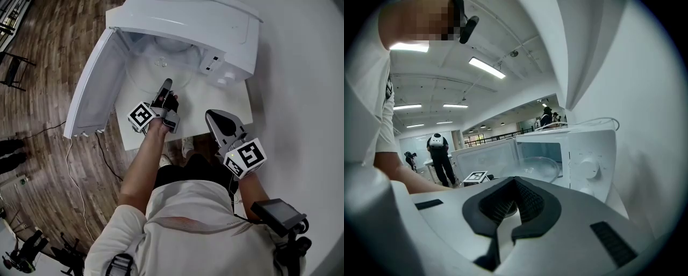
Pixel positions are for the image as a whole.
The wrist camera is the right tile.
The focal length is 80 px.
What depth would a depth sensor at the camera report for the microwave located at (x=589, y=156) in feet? 0.4 ft
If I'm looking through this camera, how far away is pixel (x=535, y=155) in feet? 1.8 ft
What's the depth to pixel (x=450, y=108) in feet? 15.2 ft
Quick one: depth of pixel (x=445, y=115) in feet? 15.8 ft
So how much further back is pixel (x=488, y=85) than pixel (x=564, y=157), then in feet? 10.5 ft
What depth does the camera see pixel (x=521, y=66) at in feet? 7.7 ft
